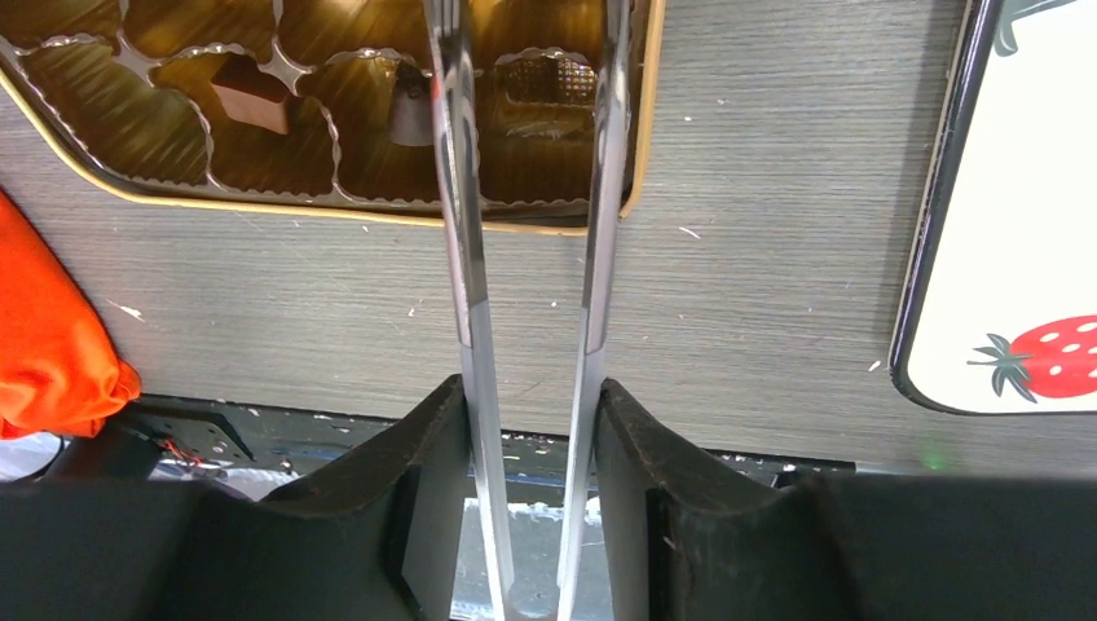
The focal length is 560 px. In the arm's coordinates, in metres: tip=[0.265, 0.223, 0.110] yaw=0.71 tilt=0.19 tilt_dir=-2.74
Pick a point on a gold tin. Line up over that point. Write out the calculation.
Gold tin: at (127, 113)
Going straight down, the gripper lands at: (580, 177)
Gap right in the picture: about -0.144 m
Gap up in the picture: about 0.034 m
Picture right, in the arm's axes = (cos(yaw), sin(yaw)) = (cos(0.71), sin(0.71)) = (0.758, 0.652)
Picture up, in the arm's axes = (-sin(yaw), cos(yaw)) = (-0.652, 0.758)
Move = gap right * picture right + gap up * picture up = -0.144 * (0.758, 0.652) + 0.034 * (-0.652, 0.758) = (-0.131, -0.068) m
Goal = tip + move = (0.265, 0.223) + (-0.131, -0.068) = (0.134, 0.155) m
Length of the move = sqrt((-0.131)^2 + (-0.068)^2) = 0.148 m
Lined up before moving (within 0.02 m)? 0.148 >= 0.02, so no
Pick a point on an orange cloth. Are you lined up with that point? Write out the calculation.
Orange cloth: at (70, 384)
Going straight down, the gripper lands at: (580, 177)
Gap right in the picture: about -0.324 m
Gap up in the picture: about -0.175 m
Picture right, in the arm's axes = (cos(yaw), sin(yaw)) = (cos(0.71), sin(0.71)) = (0.758, 0.652)
Picture up, in the arm's axes = (-sin(yaw), cos(yaw)) = (-0.652, 0.758)
Move = gap right * picture right + gap up * picture up = -0.324 * (0.758, 0.652) + (-0.175) * (-0.652, 0.758) = (-0.131, -0.344) m
Goal = tip + move = (0.265, 0.223) + (-0.131, -0.344) = (0.134, -0.121) m
Length of the move = sqrt((-0.131)^2 + (-0.344)^2) = 0.368 m
Lined up (within 0.02 m)? 0.368 >= 0.02, so no
